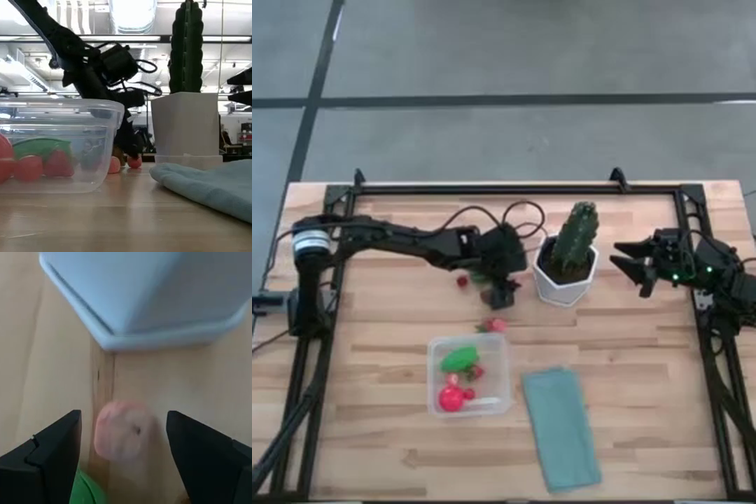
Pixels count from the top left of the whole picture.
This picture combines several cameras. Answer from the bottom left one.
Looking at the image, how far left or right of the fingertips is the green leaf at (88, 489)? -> That's 0.7 in to the left.
